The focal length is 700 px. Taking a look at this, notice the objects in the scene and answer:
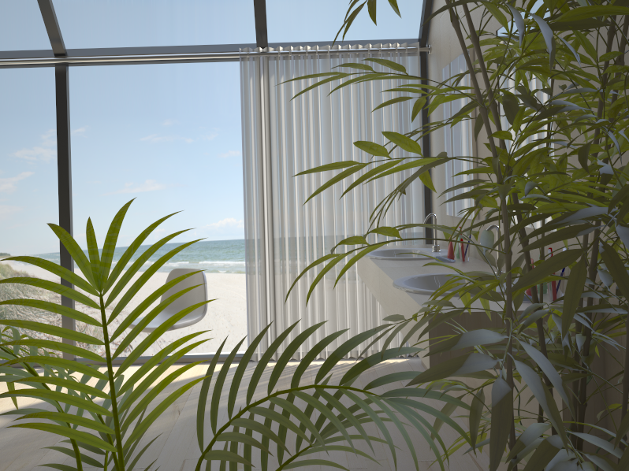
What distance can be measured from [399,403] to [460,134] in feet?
9.61

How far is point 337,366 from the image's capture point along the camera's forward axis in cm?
460

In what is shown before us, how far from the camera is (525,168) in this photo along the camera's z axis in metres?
1.01

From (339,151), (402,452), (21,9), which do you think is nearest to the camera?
(402,452)

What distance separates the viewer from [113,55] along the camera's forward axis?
15.1 feet

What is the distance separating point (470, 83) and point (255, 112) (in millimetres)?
1612

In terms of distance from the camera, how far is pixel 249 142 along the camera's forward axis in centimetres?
456

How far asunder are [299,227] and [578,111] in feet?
11.4

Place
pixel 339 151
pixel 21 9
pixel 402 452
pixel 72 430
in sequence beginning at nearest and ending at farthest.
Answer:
pixel 72 430, pixel 402 452, pixel 339 151, pixel 21 9

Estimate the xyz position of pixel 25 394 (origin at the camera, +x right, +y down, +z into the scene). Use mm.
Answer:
(-364, 200, 884)

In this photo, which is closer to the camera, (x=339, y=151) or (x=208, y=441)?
(x=208, y=441)

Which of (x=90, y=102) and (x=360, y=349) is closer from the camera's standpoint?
(x=360, y=349)

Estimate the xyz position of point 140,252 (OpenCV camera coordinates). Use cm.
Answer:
(-369, 36, 1475)

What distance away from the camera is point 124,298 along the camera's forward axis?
866mm

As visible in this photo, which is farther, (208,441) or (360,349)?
(360,349)

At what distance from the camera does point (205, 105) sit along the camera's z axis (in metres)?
14.8

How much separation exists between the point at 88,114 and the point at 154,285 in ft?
12.7

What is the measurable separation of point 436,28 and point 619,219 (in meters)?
3.92

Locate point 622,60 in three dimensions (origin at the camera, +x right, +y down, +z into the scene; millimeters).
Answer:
(449, -256, 1019)

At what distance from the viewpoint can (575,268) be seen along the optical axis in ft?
2.44

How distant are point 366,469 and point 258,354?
181cm

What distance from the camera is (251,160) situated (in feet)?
15.0

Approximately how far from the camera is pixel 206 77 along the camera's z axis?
48.3 ft
